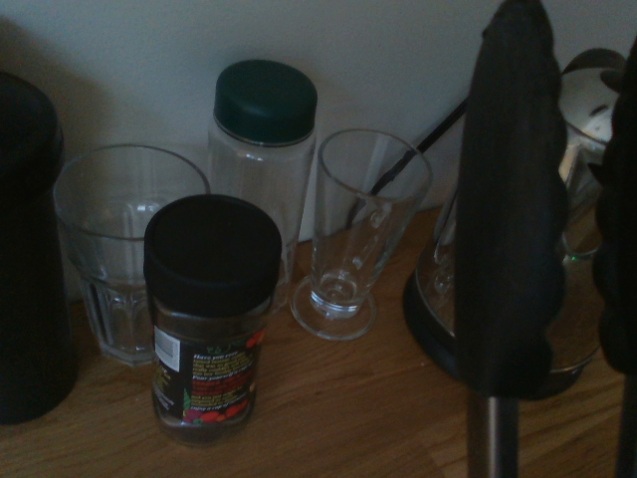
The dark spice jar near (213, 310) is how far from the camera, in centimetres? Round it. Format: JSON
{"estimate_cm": 28}
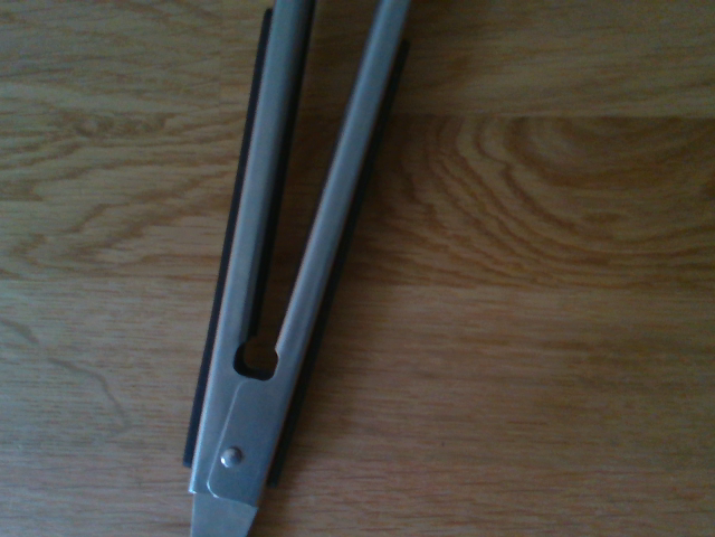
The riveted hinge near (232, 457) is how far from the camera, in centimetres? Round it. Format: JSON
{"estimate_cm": 19}
